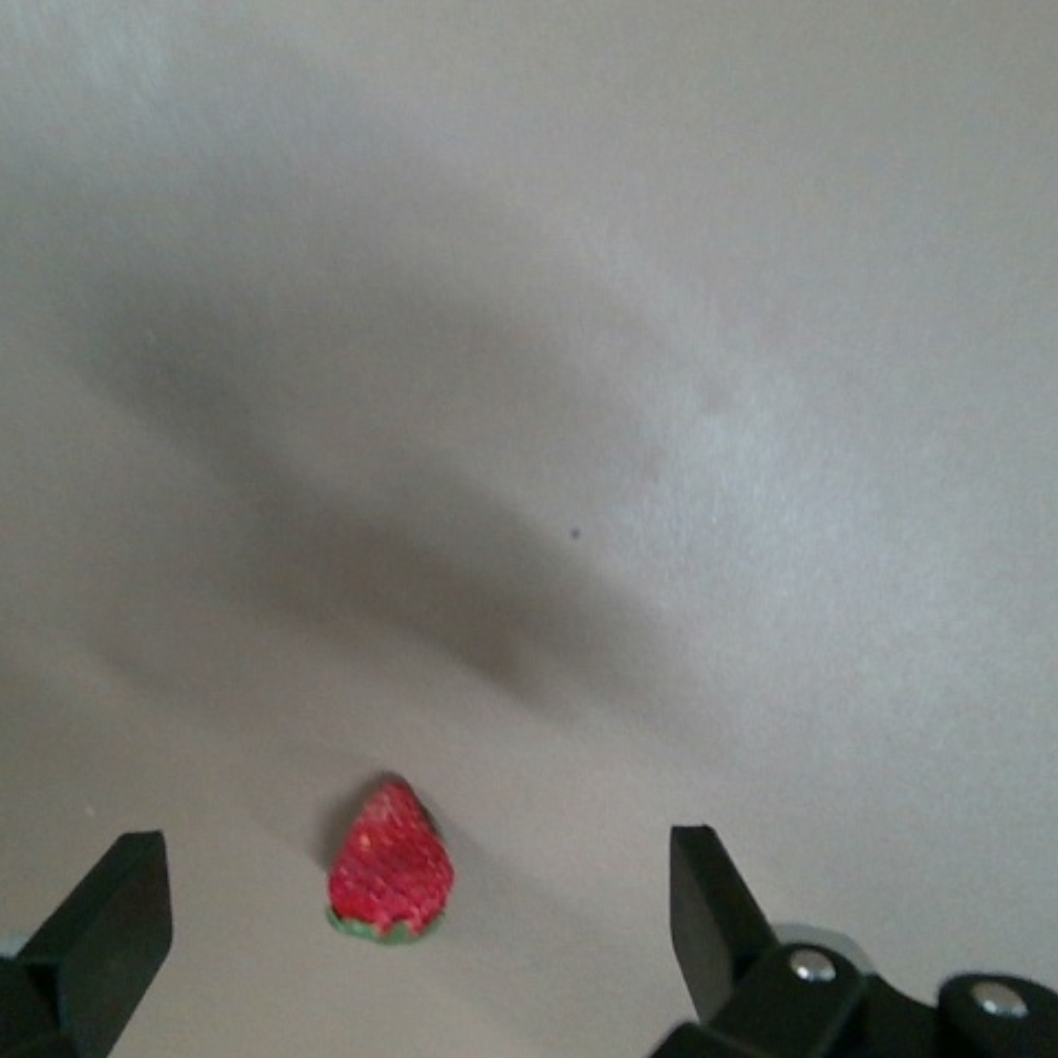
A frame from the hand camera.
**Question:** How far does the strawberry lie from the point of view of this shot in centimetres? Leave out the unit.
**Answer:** 20.5

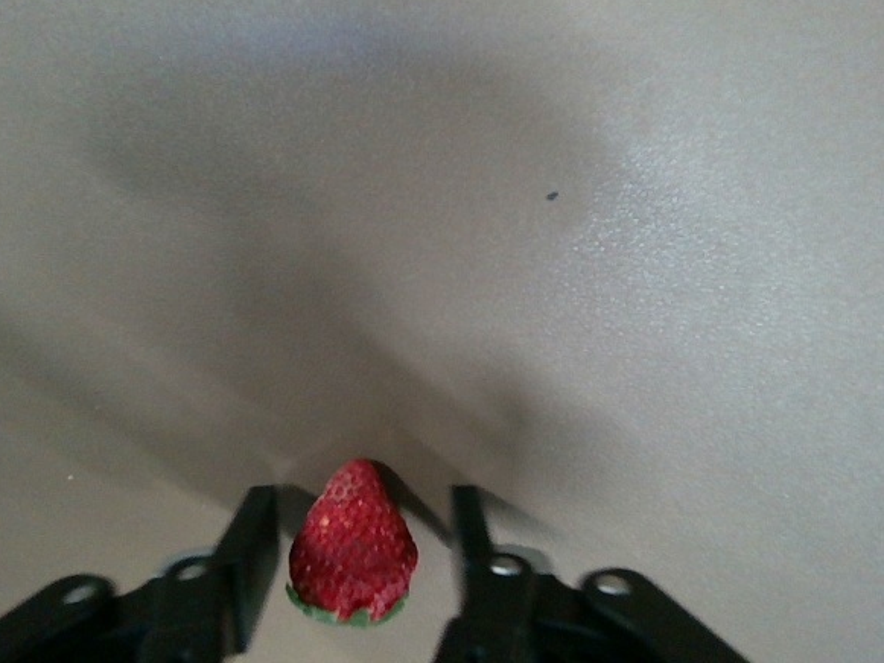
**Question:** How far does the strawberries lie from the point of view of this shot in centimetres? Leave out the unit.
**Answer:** 13.2

